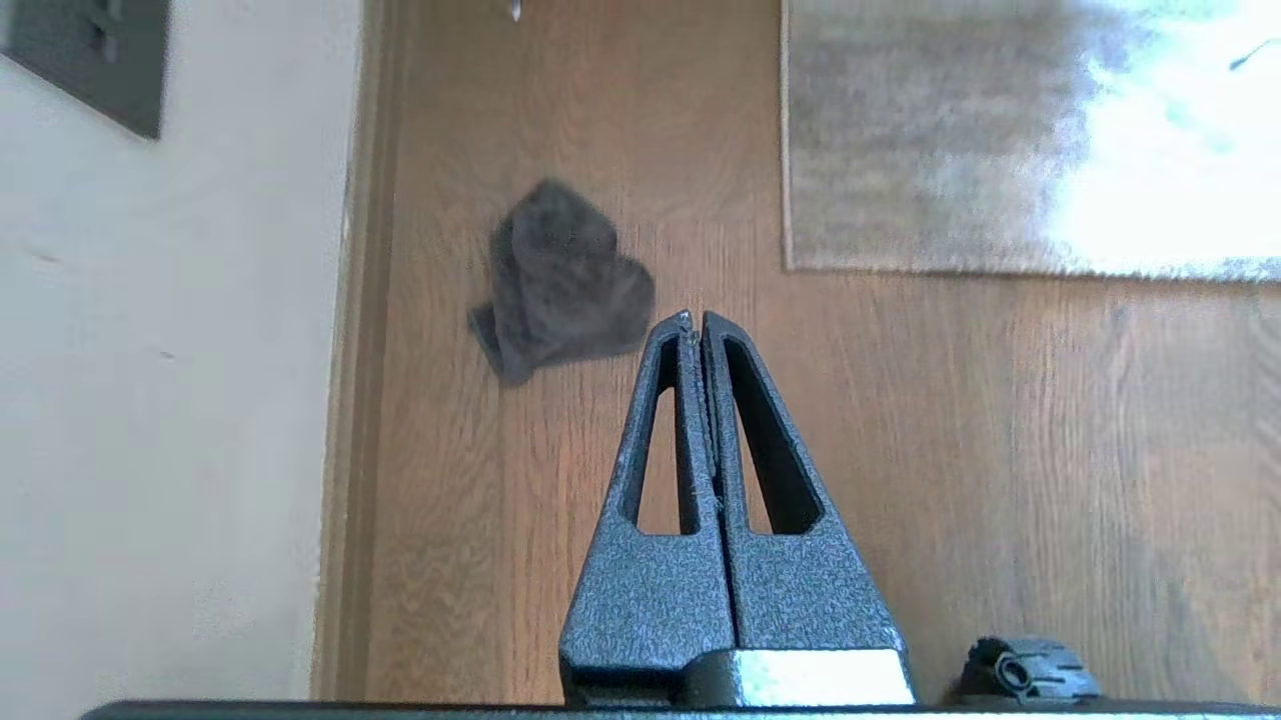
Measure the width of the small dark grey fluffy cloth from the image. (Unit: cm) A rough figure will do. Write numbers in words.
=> seventeen centimetres
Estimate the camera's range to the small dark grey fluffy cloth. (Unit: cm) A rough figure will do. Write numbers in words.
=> sixty-five centimetres
